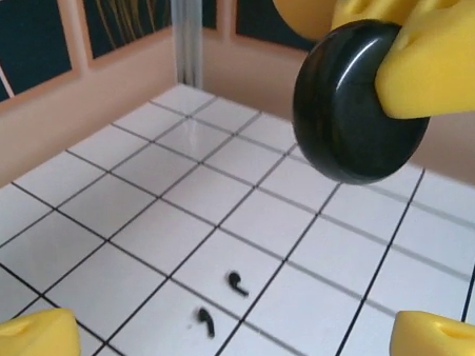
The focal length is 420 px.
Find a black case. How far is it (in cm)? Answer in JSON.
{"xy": [357, 103], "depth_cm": 11.5}
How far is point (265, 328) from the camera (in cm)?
43.8
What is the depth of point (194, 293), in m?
0.468
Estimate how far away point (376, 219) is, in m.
0.569
